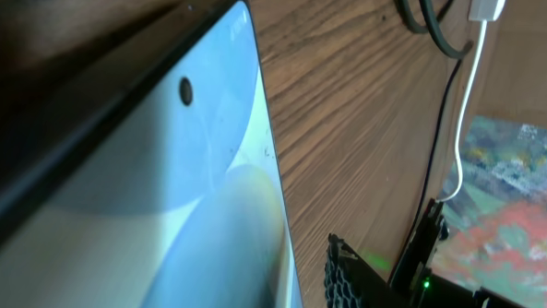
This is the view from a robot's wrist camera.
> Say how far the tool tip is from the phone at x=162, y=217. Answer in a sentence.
The separation between the fingertips and the phone at x=162, y=217 measures 5cm.
